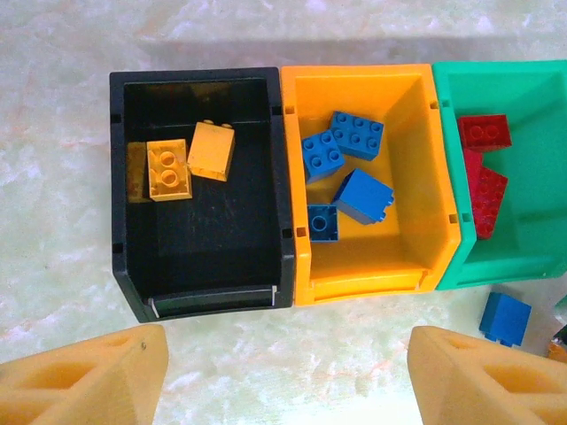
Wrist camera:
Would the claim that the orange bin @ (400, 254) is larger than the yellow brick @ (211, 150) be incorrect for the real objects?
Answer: no
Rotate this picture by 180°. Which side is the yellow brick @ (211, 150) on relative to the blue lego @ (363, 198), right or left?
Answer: right
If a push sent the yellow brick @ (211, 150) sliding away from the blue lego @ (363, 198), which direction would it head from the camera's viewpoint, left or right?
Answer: left
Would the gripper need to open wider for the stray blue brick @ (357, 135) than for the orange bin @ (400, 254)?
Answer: no
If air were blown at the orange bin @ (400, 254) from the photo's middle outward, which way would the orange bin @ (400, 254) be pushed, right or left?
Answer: right
